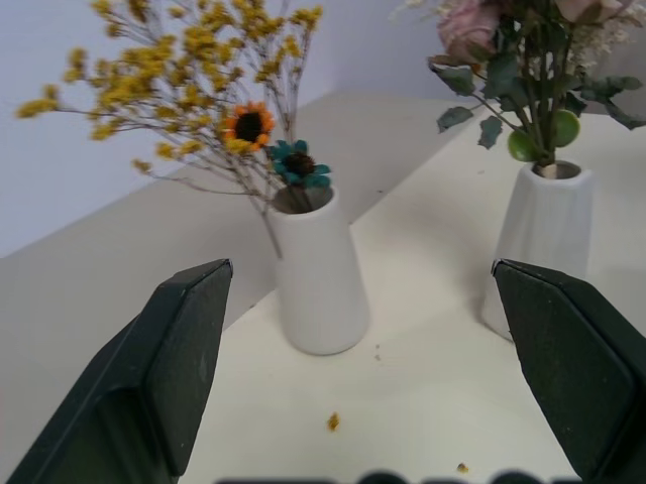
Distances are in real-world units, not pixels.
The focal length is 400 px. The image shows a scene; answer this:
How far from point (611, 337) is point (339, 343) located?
0.993 feet

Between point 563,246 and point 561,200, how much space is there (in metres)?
0.04

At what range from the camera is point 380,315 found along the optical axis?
1.279ft

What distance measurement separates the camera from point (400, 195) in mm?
565

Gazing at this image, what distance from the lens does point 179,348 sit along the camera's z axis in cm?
6.9

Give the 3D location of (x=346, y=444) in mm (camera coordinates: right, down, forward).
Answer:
(18, 151, 294)

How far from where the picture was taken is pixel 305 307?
0.34 meters

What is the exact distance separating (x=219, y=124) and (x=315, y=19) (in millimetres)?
97

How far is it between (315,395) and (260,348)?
7.7 centimetres

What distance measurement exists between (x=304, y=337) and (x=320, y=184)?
5.63 inches

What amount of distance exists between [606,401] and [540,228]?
0.786ft

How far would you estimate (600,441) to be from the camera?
6.5 cm

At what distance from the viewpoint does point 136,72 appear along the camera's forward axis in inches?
8.75

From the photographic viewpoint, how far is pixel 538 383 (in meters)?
0.08

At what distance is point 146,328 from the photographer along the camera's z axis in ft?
0.22

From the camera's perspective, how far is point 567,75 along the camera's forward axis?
0.815ft

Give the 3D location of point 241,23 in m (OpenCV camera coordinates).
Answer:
(-0.054, -0.147, 0.263)

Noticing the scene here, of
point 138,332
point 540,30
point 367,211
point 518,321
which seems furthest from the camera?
point 367,211

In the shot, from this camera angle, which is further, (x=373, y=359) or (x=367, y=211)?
(x=367, y=211)

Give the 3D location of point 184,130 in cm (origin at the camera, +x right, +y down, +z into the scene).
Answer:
(-8.8, -7.1, 25.1)

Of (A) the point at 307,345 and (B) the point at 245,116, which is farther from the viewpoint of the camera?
(A) the point at 307,345

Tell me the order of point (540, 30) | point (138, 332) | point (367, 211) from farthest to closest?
1. point (367, 211)
2. point (540, 30)
3. point (138, 332)
